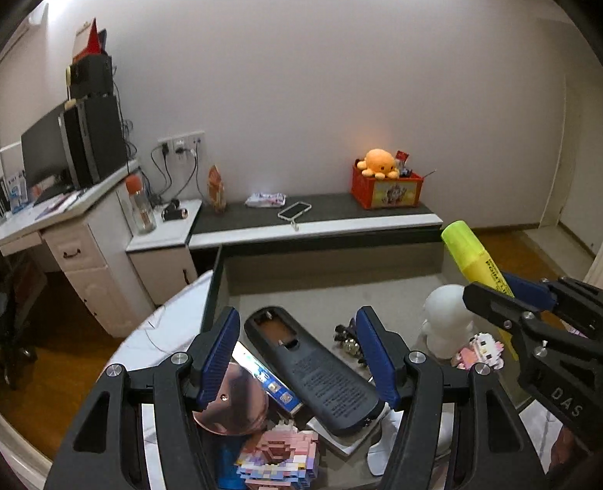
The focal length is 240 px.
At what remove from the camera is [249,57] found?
801mm

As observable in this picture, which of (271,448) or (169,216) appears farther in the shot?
(169,216)

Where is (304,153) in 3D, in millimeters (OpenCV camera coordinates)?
(17, -452, 1120)

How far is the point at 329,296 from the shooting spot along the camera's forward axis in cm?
25.5

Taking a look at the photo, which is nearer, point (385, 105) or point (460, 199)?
point (385, 105)

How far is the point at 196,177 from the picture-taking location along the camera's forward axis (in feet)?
3.550

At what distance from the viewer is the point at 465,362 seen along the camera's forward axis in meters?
0.156

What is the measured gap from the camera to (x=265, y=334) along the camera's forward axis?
194 millimetres

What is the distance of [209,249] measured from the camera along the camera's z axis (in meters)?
0.907

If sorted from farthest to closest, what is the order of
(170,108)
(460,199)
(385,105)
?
(460,199), (385,105), (170,108)

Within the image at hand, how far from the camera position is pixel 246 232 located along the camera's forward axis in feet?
3.115

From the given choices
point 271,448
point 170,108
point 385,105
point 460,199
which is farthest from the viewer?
point 460,199

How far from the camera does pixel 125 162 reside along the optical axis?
85.5 cm

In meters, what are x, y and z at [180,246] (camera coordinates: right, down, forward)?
(-0.472, 0.005, 0.849)

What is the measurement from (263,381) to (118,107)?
1.258m

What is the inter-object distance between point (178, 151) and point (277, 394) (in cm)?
114.8

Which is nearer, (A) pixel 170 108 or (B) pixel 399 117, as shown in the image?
(A) pixel 170 108

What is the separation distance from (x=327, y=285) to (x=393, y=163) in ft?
3.091

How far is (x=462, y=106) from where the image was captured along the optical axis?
3.423 ft

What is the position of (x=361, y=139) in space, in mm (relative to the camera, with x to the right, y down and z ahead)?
(308, -544, 1117)

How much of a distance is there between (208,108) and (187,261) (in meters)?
0.697

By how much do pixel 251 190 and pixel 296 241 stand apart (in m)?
1.002

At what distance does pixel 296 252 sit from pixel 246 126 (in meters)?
0.958
